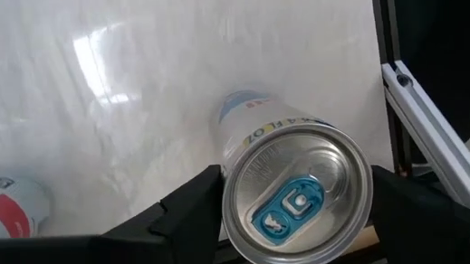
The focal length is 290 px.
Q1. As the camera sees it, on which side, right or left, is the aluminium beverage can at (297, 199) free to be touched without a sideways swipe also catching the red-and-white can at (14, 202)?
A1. right

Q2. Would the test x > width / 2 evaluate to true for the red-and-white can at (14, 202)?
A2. no

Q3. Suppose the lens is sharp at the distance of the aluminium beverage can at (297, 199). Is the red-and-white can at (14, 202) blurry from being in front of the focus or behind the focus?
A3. behind the focus

